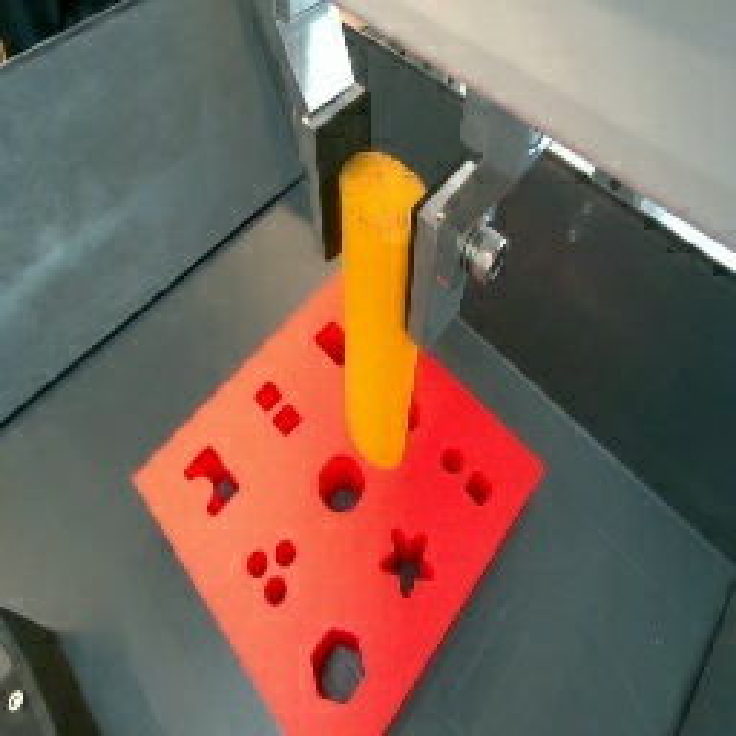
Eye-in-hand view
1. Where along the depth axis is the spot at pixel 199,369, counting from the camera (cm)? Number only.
45.4
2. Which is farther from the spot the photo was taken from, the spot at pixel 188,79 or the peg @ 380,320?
spot at pixel 188,79
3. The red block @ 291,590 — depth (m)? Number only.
0.311
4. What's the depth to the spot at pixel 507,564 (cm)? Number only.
36.4
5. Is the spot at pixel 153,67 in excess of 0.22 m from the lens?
yes
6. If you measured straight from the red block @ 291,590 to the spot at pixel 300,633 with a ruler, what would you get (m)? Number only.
0.022
